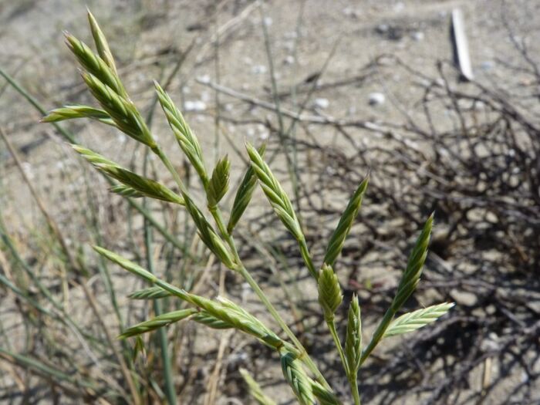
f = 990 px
Tell me how far into the scene the green stem located at (249, 276) sits, measured from the camera. Answer in a sentence.
Answer:
It's 8.0 inches away.
